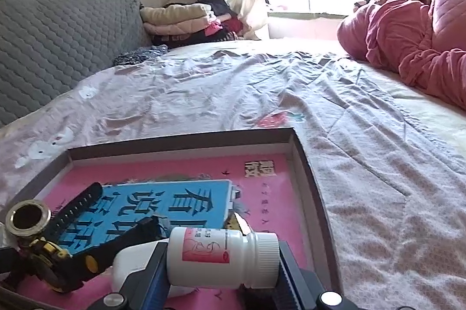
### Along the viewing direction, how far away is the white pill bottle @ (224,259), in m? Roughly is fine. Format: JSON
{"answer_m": 0.10}

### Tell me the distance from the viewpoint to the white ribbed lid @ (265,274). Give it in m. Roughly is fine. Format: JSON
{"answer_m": 0.10}

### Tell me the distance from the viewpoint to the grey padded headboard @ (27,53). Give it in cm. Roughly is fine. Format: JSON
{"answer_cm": 73}

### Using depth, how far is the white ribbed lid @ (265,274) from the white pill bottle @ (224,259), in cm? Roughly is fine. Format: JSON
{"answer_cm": 2}

